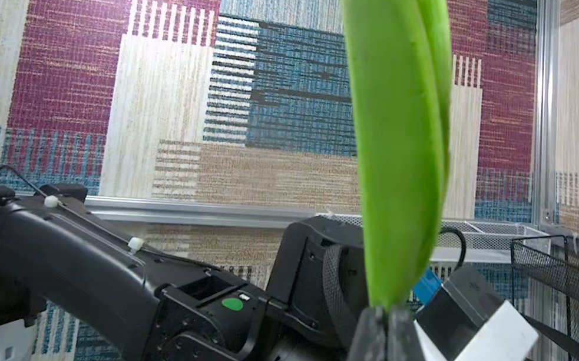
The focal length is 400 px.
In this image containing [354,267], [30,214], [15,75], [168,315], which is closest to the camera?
[354,267]

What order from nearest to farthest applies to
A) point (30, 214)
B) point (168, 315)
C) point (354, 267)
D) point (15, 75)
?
point (354, 267) < point (168, 315) < point (30, 214) < point (15, 75)

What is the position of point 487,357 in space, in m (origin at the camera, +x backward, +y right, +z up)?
(-0.175, 0.088, -0.073)

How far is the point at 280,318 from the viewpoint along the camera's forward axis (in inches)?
10.96

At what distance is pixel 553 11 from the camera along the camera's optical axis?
2.378 feet

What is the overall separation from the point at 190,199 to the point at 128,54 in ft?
0.802

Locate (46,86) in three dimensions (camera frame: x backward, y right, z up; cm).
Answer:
(-70.9, -36.2, 14.5)

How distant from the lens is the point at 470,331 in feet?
0.590

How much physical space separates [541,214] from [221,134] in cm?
65.0

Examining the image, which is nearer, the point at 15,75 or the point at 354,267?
the point at 354,267

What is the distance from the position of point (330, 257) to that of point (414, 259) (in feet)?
0.529

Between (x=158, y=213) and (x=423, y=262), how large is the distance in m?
0.663

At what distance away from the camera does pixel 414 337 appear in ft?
0.277

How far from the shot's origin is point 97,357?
0.751 metres

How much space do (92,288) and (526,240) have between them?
2.257ft

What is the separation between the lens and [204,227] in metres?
0.744

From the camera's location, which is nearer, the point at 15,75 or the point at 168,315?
the point at 168,315

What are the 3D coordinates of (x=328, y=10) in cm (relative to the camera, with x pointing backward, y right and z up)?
(-72.4, 7.4, 30.1)

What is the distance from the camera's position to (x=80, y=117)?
71.6 centimetres

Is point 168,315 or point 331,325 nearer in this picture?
point 331,325

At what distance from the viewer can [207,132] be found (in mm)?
731

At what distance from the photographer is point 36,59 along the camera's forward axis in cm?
70.4

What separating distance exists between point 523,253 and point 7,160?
33.51 inches
